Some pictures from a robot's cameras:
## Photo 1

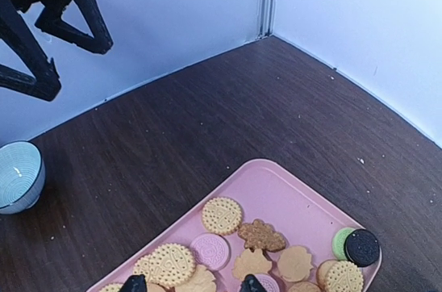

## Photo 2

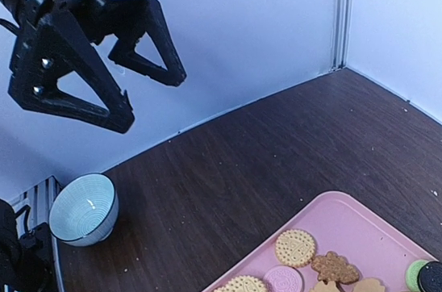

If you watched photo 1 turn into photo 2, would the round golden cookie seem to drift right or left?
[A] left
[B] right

B

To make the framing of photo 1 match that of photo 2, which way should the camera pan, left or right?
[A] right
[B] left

B

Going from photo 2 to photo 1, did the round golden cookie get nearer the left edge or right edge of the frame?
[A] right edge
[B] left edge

B

